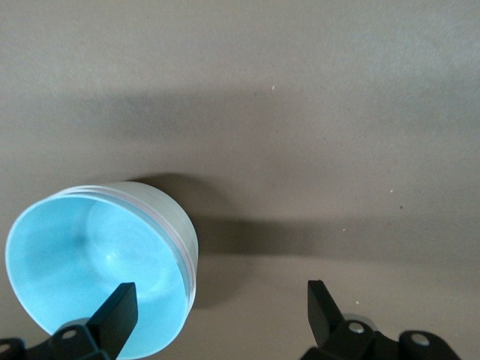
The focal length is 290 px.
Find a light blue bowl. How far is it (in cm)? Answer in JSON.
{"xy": [85, 240], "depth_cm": 22.1}
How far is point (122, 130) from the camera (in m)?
0.206
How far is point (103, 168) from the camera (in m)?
0.217
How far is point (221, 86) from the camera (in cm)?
18.9
